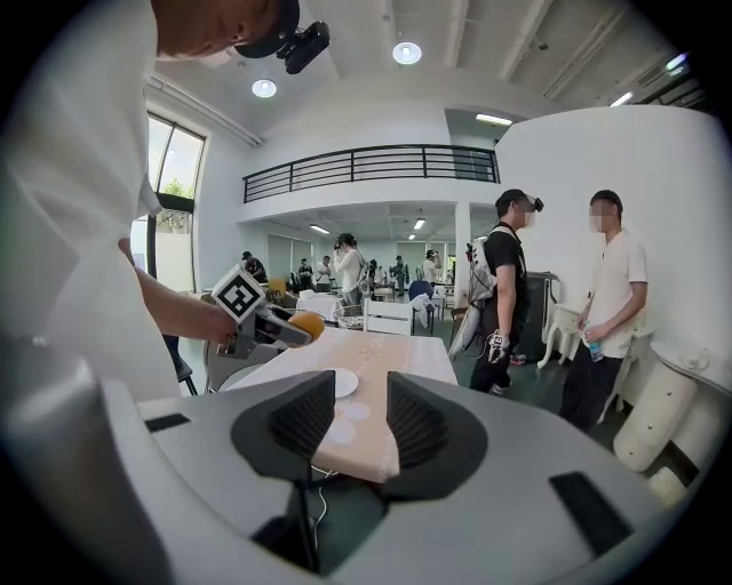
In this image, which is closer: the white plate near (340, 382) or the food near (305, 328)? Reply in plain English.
Pretty sure it's the food.
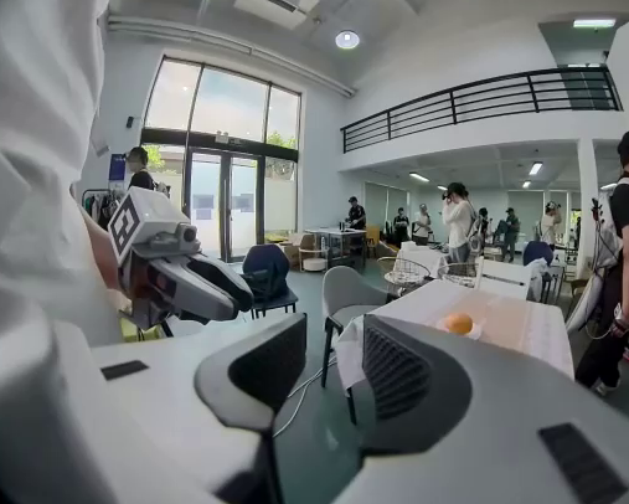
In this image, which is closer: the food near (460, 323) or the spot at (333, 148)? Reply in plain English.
Pretty sure it's the food near (460, 323).
